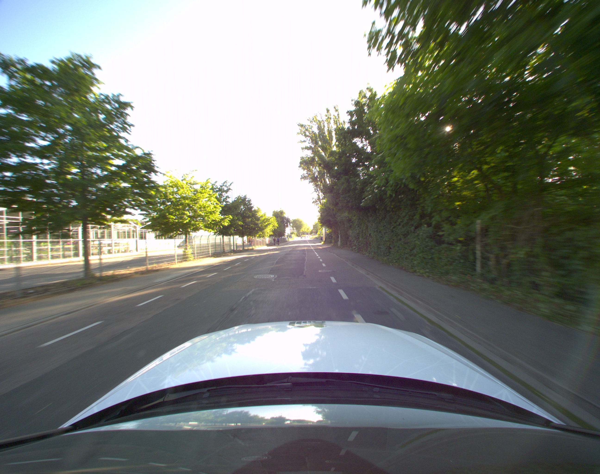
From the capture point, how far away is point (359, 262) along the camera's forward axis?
11506mm

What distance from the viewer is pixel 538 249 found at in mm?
4442

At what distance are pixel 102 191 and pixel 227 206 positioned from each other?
14.5m

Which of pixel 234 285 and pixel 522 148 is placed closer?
pixel 522 148

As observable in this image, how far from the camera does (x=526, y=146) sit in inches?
140

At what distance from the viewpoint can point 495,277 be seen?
5.16m

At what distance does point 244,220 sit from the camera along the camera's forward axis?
2948 cm

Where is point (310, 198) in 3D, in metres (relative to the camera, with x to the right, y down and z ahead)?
(1.48, -8.01, 49.14)

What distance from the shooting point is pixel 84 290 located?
724 cm

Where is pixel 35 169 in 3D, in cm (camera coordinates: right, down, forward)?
(-889, -215, 742)

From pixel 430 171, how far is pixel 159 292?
8415 mm

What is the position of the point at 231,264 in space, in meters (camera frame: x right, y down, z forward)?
(-4.39, 1.72, 13.48)

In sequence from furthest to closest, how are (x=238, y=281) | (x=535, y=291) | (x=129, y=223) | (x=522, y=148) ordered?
(x=129, y=223) > (x=238, y=281) > (x=535, y=291) > (x=522, y=148)

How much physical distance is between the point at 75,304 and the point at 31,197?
601 centimetres

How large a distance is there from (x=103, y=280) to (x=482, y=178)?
45.5 ft

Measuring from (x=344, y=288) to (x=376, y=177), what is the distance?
4973 millimetres

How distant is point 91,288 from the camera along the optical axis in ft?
24.5

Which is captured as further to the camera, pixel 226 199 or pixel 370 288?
pixel 226 199

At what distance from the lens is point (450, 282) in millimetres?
6077

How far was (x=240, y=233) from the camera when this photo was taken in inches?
1256

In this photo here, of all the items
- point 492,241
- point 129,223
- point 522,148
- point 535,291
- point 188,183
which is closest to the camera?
point 522,148

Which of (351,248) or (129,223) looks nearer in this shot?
(129,223)

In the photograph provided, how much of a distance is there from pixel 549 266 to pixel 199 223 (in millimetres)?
15047
